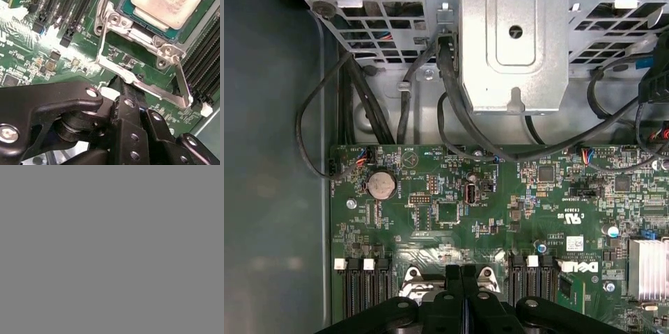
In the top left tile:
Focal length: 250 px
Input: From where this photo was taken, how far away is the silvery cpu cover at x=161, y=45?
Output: 19.1cm.
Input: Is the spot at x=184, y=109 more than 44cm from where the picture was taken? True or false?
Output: False.
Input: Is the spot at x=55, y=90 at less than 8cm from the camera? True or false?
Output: False.
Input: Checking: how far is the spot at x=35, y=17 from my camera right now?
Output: 18.6cm.
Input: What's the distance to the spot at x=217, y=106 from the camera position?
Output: 21.6cm.
